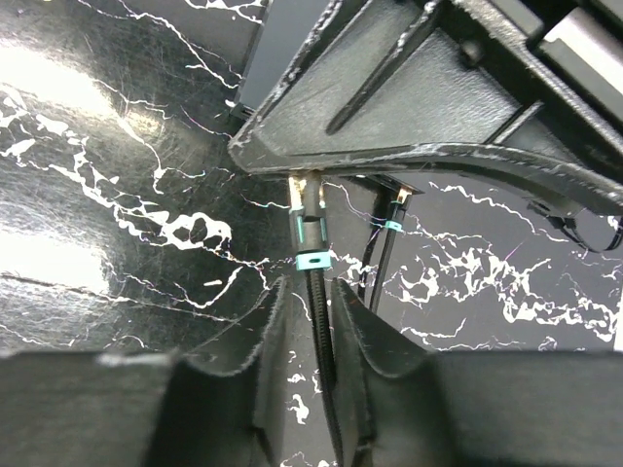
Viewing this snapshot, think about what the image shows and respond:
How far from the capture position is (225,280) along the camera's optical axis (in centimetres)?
25.6

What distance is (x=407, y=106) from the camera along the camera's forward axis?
0.116 meters

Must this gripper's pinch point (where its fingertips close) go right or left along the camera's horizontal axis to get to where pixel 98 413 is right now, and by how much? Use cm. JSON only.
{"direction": "left", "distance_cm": 1.6}

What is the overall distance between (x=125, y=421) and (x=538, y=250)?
0.448 metres

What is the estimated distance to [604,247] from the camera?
1.505 feet

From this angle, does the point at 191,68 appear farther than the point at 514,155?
Yes

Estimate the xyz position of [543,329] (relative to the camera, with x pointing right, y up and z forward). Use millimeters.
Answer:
(246, -99, 406)

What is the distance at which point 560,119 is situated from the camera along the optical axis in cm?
9.9

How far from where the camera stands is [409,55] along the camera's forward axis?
4.51 inches

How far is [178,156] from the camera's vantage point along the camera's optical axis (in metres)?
0.243

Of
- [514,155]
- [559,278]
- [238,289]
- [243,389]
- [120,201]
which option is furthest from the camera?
[559,278]

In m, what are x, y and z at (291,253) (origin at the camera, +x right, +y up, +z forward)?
(-0.017, -0.011, 0.277)

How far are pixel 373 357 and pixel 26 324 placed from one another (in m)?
0.217

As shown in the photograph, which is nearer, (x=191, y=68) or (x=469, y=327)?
(x=191, y=68)

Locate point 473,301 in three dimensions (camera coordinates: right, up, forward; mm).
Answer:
(150, -60, 359)

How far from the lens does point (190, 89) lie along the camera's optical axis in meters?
0.246

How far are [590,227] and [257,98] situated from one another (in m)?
0.421

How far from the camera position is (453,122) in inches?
4.43

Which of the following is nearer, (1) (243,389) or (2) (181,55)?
(1) (243,389)

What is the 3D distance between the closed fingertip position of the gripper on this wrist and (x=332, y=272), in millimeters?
144

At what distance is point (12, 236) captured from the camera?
0.205 m

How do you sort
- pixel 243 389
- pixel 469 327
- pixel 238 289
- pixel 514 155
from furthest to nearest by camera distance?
pixel 469 327
pixel 238 289
pixel 514 155
pixel 243 389

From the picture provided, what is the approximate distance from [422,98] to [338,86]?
0.027m

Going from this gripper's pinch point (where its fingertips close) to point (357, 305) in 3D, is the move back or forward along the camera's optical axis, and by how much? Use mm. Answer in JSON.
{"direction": "back", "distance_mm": 38}

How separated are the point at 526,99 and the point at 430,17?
0.035 metres

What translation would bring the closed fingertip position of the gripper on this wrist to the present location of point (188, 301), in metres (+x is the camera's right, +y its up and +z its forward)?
(-0.080, -0.022, 0.096)

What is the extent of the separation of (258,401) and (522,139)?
96 mm
